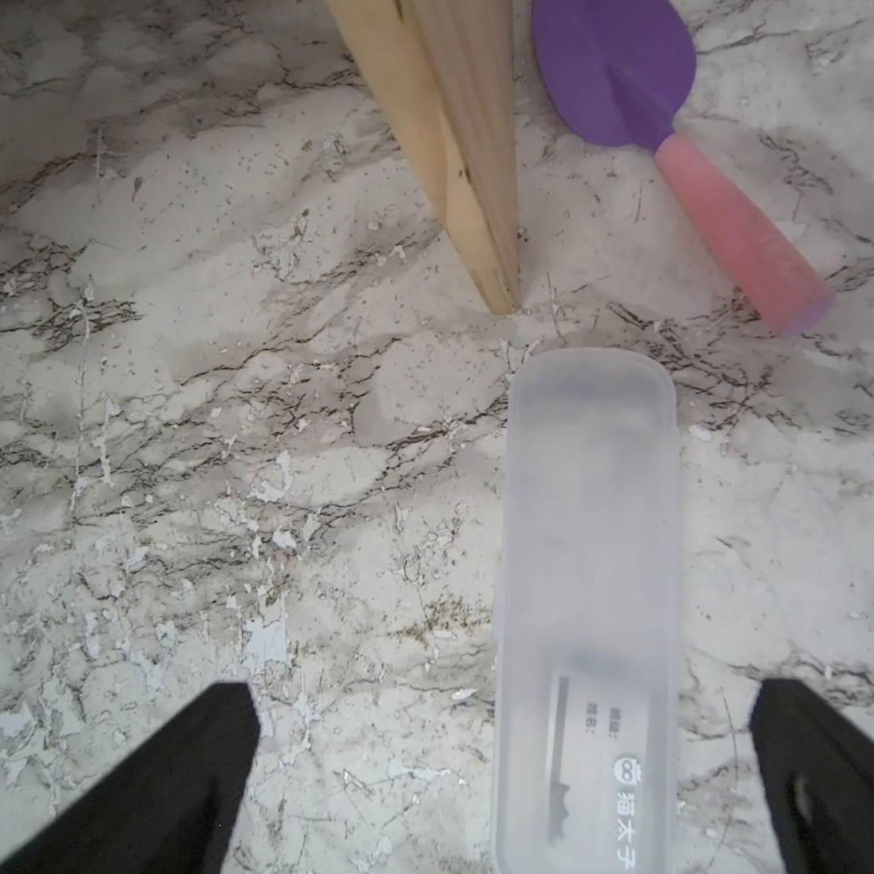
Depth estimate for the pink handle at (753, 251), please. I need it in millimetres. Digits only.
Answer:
221
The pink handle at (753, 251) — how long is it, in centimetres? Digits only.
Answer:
10.3
